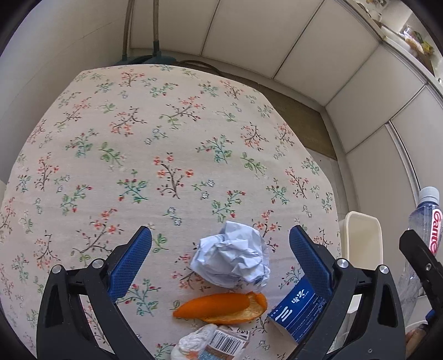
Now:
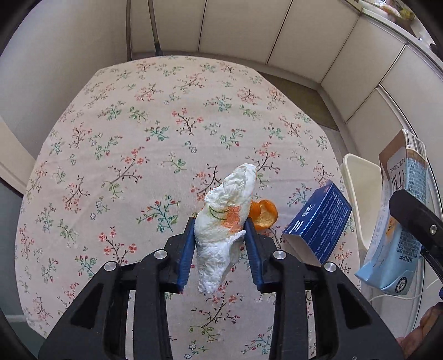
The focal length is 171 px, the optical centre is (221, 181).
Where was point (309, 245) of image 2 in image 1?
[293, 336]
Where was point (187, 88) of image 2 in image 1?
[177, 120]
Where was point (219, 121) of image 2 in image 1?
[213, 177]
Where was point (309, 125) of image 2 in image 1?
[317, 178]
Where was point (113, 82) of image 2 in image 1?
[90, 96]
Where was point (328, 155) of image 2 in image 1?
[331, 217]
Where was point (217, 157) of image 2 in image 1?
[206, 233]
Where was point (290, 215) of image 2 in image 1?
[279, 297]
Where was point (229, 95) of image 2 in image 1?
[230, 135]
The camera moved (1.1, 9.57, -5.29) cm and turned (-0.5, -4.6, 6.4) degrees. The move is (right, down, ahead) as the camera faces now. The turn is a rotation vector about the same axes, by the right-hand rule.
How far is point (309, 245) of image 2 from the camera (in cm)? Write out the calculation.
In image 1: (293, 336)
Lens distortion: too large to triangulate
Depth by eye ≈ 17.3 cm
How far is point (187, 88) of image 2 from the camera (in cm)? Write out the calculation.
In image 1: (177, 120)
Lens distortion: too large to triangulate
Depth by eye ≈ 29.7 cm
